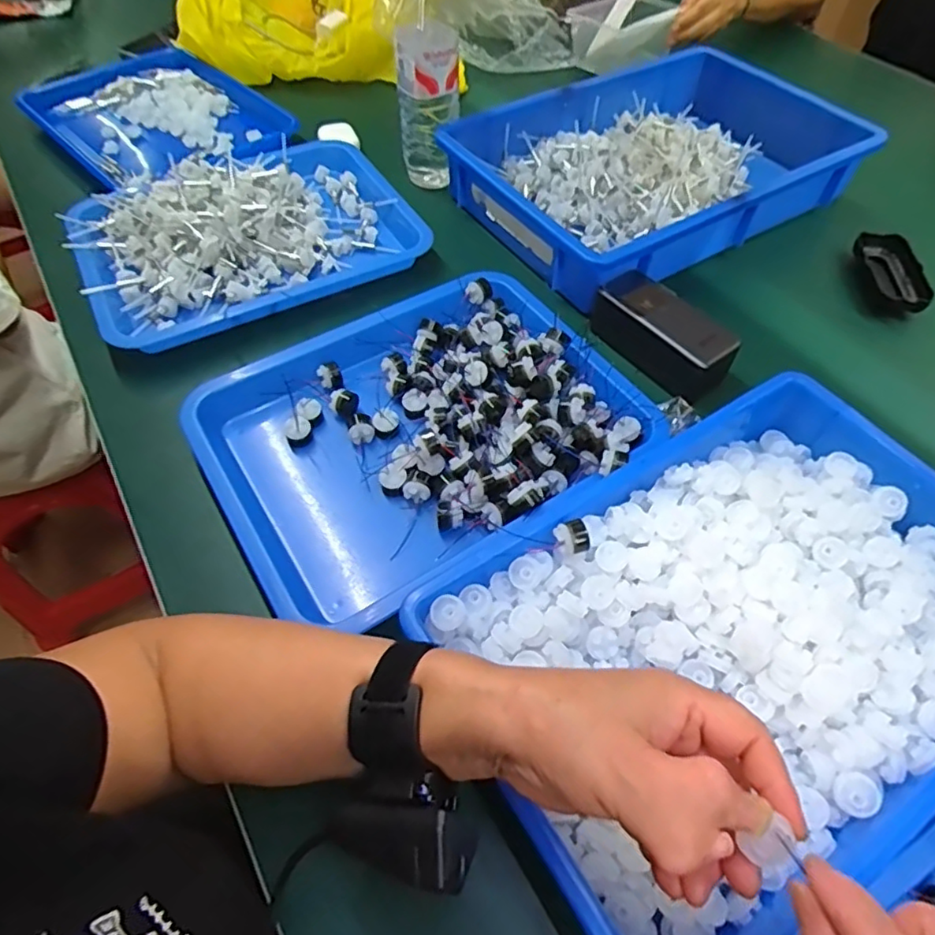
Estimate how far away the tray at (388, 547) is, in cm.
48.9
